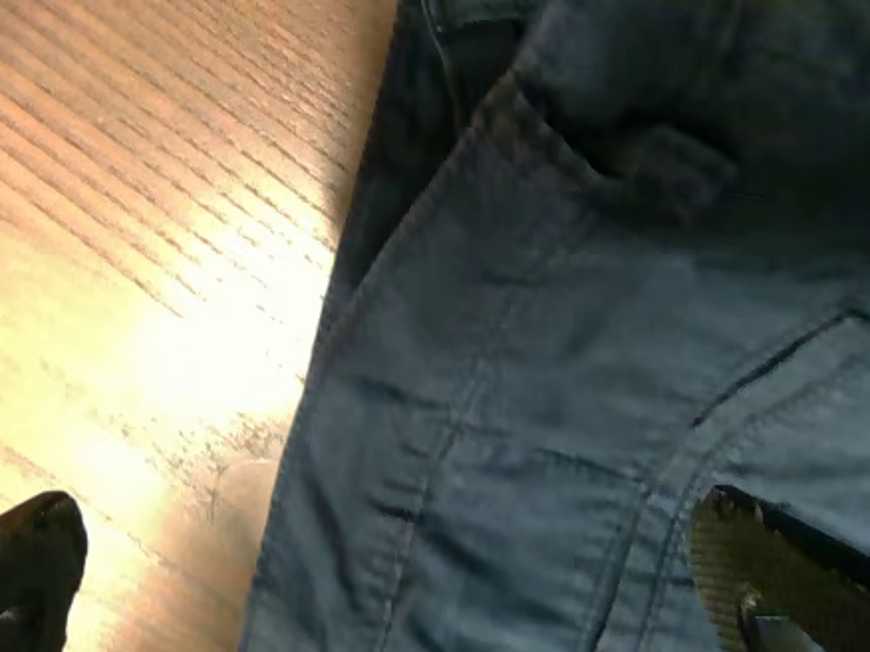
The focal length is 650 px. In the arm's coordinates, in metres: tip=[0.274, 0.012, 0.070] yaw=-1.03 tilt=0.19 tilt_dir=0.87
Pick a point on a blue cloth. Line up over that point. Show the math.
Blue cloth: pixel (672, 303)
Where the gripper would land: (403, 334)
Error right in the picture ≈ 0.071 m
Error up in the picture ≈ 0.011 m
Picture right, in the arm's axes = (cos(yaw), sin(yaw)) = (cos(-1.03), sin(-1.03)) = (0.515, -0.857)
Picture up, in the arm's axes = (-sin(yaw), cos(yaw)) = (0.857, 0.515)
Move = error right × picture right + error up × picture up = 0.071 × (0.515, -0.857) + 0.011 × (0.857, 0.515) = (0.046, -0.055) m
Goal = tip + move = (0.274, 0.012) + (0.046, -0.055) = (0.320, -0.043) m
Distance to move = √(0.046² + (-0.055)²) = 0.072 m
Lined up before moving (within 0.02 m)? 0.072 ≥ 0.02, so no
